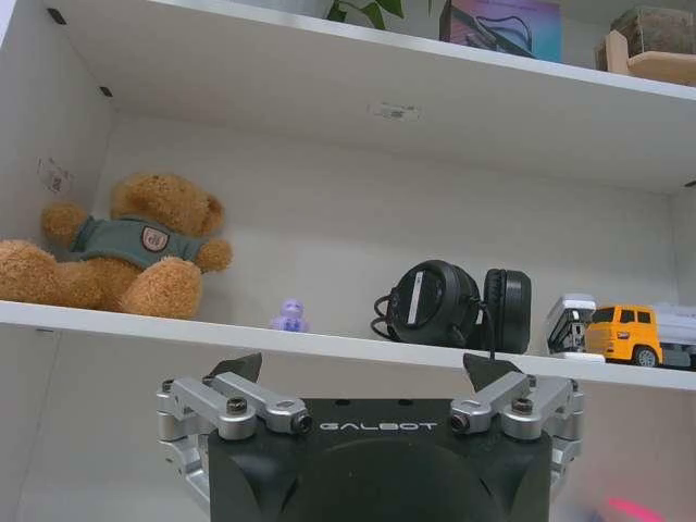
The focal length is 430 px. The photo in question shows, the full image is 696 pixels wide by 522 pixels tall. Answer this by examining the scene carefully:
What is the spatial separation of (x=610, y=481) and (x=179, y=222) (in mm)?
728

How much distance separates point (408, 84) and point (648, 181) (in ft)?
1.57

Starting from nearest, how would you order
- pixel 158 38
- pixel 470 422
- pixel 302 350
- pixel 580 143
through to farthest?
pixel 470 422 → pixel 302 350 → pixel 158 38 → pixel 580 143

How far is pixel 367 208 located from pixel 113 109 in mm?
421

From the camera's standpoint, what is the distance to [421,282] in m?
0.47

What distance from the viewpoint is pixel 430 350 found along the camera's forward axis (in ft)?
1.31

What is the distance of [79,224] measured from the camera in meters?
0.52

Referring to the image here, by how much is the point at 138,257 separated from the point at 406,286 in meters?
0.31

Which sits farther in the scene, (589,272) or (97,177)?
(589,272)

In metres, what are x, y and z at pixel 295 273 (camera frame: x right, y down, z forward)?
(-0.071, 0.014, 0.643)

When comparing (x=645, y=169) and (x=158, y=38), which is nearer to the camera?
(x=158, y=38)

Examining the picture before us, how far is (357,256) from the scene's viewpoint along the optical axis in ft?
2.17

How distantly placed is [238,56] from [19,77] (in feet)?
0.76

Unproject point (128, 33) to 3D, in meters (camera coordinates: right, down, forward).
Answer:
(-0.249, -0.270, 0.493)

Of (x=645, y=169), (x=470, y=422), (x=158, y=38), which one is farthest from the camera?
(x=645, y=169)

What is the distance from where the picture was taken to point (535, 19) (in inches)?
23.38

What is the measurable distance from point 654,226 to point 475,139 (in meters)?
0.38

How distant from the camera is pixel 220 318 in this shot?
614 millimetres

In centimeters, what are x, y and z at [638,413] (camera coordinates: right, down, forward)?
(46.7, 23.5, 66.5)

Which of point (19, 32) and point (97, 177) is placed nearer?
point (19, 32)

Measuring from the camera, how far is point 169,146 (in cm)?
66.1

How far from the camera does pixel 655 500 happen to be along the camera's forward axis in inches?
25.14

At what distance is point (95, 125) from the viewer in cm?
60.5
